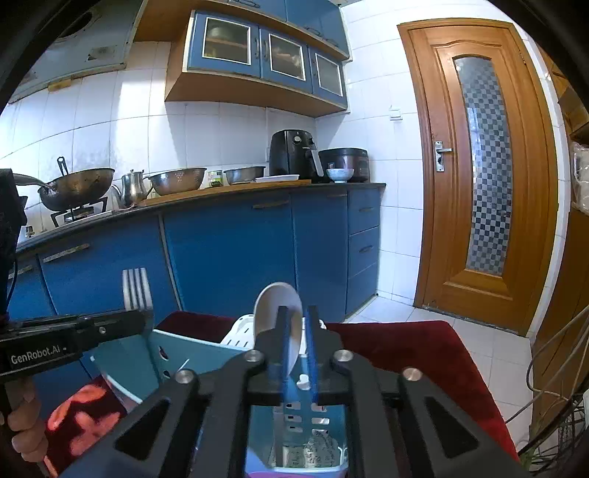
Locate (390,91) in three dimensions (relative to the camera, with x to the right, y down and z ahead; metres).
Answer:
(0.603, -1.043, 1.064)

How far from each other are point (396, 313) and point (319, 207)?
0.888 meters

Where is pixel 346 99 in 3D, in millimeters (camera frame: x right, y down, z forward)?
(357, -1084, 1271)

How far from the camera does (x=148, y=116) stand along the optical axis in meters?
0.764

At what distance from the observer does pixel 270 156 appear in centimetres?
112.7

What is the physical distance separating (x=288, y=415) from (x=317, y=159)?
3.551ft

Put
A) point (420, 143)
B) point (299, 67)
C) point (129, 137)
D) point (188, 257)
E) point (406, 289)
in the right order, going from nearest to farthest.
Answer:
point (188, 257), point (129, 137), point (299, 67), point (420, 143), point (406, 289)

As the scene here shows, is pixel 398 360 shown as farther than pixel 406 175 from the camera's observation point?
No

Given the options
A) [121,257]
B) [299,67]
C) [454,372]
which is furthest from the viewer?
[299,67]

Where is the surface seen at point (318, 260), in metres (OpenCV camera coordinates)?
(0.104, 0.021, 1.010)

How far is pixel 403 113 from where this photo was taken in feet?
3.495

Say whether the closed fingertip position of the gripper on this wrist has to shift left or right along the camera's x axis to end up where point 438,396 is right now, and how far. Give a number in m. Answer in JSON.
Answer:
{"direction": "right", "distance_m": 0.045}

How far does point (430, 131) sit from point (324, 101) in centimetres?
67.1

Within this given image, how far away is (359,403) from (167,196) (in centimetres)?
60.4

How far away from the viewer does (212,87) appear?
0.796 metres

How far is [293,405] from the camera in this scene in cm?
13.9

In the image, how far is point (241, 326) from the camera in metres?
0.254

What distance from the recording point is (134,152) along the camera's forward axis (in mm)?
770

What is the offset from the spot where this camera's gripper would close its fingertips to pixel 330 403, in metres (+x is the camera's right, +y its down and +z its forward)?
(0.011, 0.014, -0.065)

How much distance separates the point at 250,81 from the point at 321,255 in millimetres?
900

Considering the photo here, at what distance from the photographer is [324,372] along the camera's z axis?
7.3 centimetres

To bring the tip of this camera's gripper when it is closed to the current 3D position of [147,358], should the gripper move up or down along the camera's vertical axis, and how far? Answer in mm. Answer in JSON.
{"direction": "down", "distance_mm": 59}

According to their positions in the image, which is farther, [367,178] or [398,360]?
[367,178]

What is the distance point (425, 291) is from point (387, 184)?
733mm

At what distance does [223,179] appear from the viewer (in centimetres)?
107.4

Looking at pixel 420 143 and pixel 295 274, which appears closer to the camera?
pixel 295 274

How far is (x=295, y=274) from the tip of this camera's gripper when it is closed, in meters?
0.792
